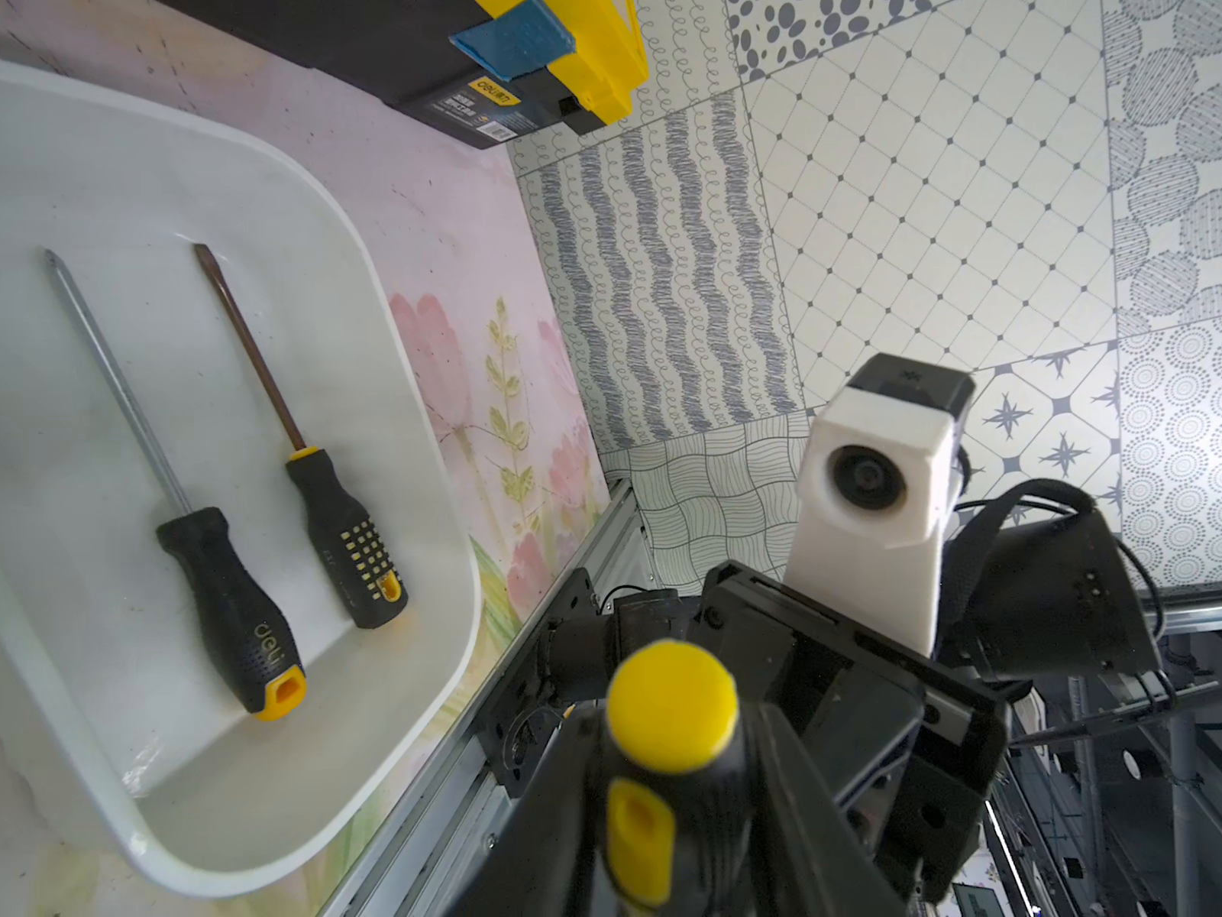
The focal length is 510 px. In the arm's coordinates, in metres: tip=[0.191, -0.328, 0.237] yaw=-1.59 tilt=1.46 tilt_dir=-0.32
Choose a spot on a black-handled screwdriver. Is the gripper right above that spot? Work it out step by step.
Black-handled screwdriver: pixel (349, 545)
Where the gripper would land: (117, 814)
Offset right in the picture ≈ 0.049 m
Offset up in the picture ≈ 0.121 m
Picture right, in the arm's axes = (cos(yaw), sin(yaw)) = (cos(-1.59), sin(-1.59)) = (-0.019, -1.000)
Picture up, in the arm's axes = (-sin(yaw), cos(yaw)) = (1.000, -0.019)
Move = offset right * picture right + offset up * picture up = 0.049 * (-0.019, -1.000) + 0.121 * (1.000, -0.019) = (0.120, -0.051) m
Goal = tip + move = (0.191, -0.328) + (0.120, -0.051) = (0.311, -0.379) m
Distance to move = sqrt(0.120^2 + (-0.051)^2) = 0.130 m
Lined up (within 0.02 m)? 0.130 >= 0.02, so no
